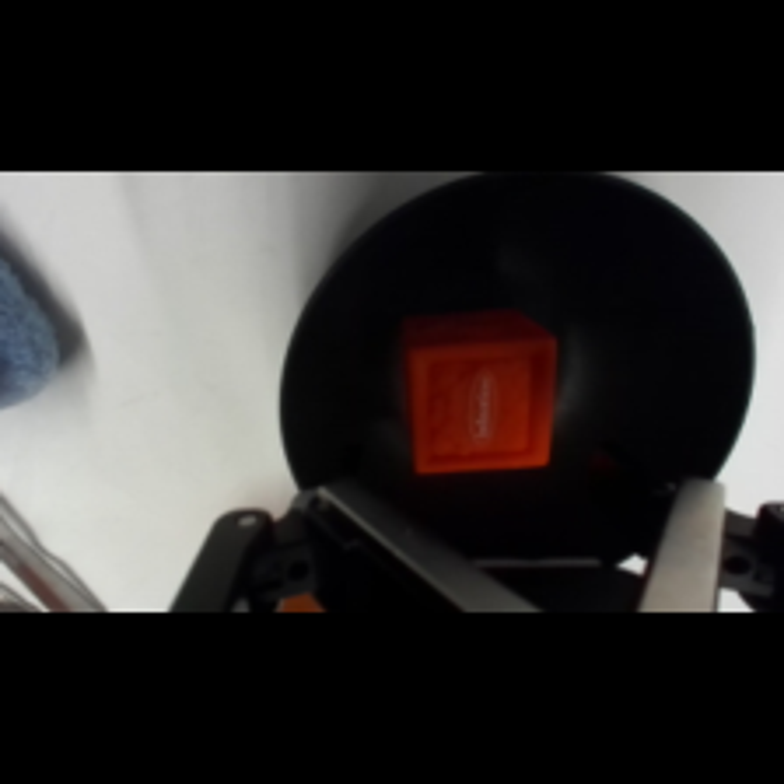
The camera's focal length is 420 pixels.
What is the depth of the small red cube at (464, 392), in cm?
16.5
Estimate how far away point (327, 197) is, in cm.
17.9
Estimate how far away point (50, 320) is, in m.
0.20
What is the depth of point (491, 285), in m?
0.19
